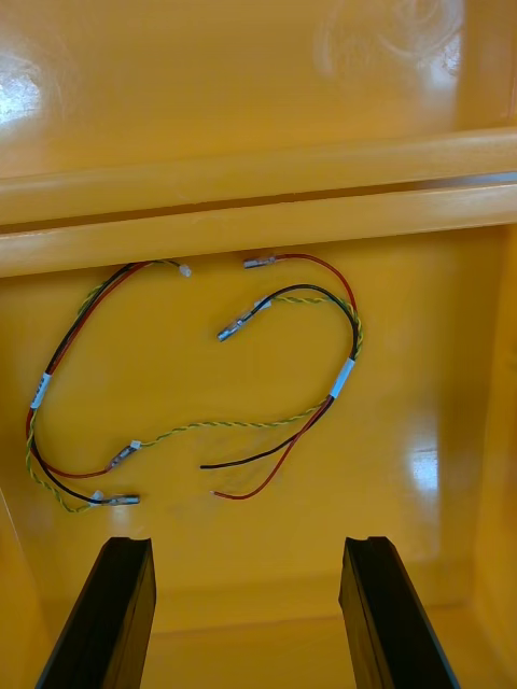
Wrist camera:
Q: In this picture, how far from the camera is point (x=128, y=170)? Give it in cm. Just the number.
A: 15
Q: Looking at this photo, is point (x=218, y=172) or point (x=145, y=520) farther from where the picture was taken?
A: point (x=145, y=520)
Q: Identify the one closer to the camera: point (x=206, y=271) or point (x=71, y=173).
A: point (x=71, y=173)
Q: point (x=72, y=193) further from lens than point (x=41, y=487)
(Y/N)
A: N
Q: Say how far point (x=218, y=172) is from point (x=128, y=170). Give it in cm. Just the number.
A: 3
